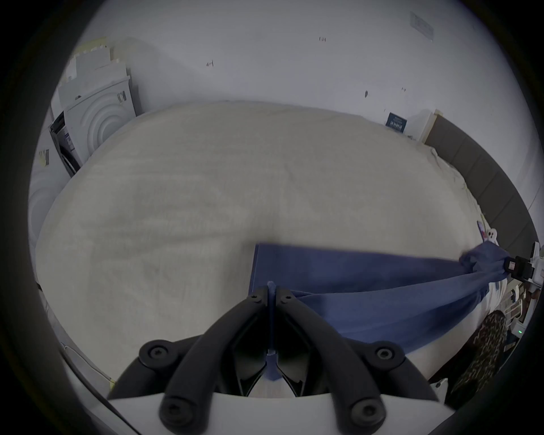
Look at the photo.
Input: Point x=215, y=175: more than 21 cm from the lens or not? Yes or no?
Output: Yes
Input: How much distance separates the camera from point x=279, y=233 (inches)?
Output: It's 8.9 in away.
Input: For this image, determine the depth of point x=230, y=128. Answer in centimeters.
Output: Depth: 43.7 cm.
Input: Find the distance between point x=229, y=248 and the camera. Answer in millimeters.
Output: About 205 mm.
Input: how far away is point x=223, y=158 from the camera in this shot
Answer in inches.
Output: Somewhere near 12.9 in.
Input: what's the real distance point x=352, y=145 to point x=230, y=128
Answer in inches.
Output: Approximately 15.2 in.
